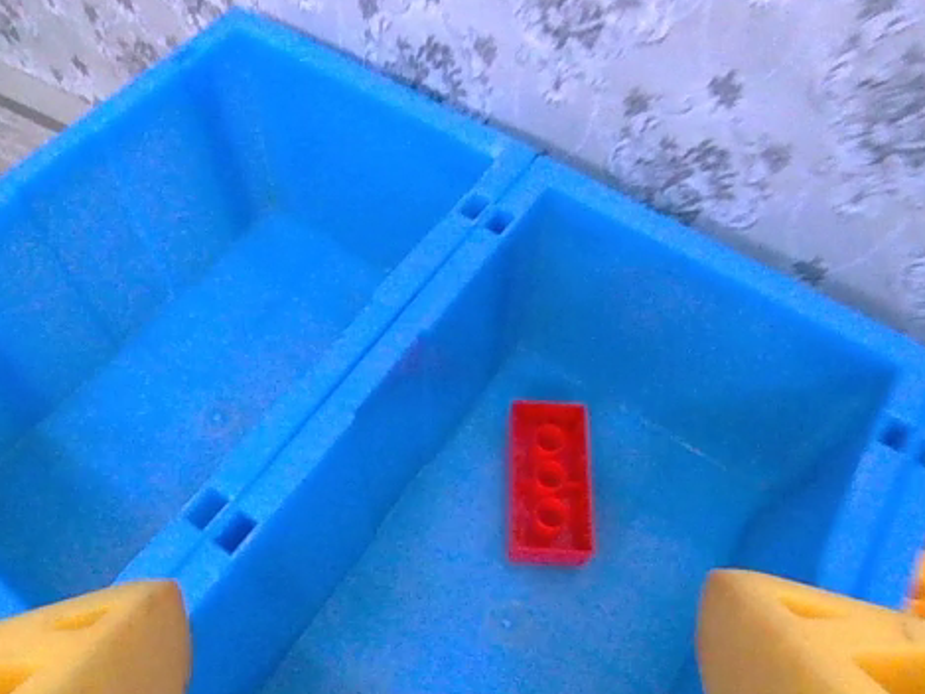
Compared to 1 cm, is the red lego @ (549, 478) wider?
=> yes
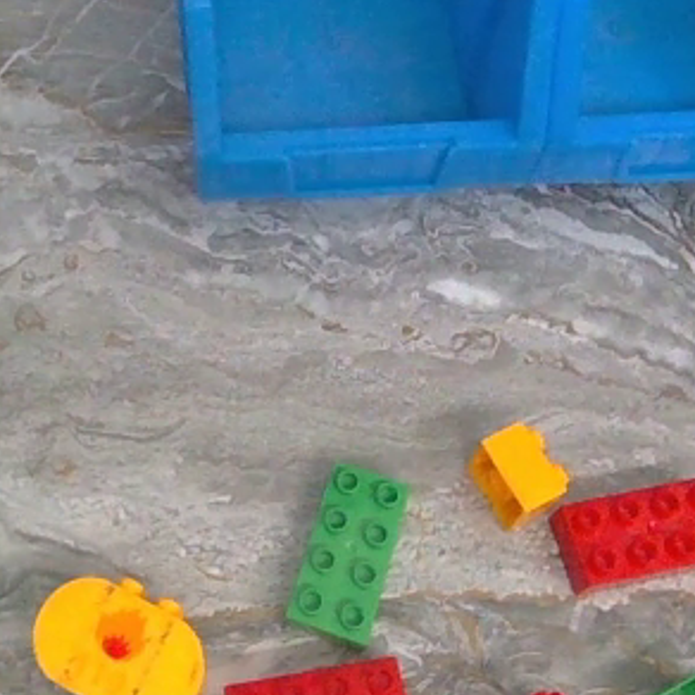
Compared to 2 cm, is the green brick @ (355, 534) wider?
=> yes
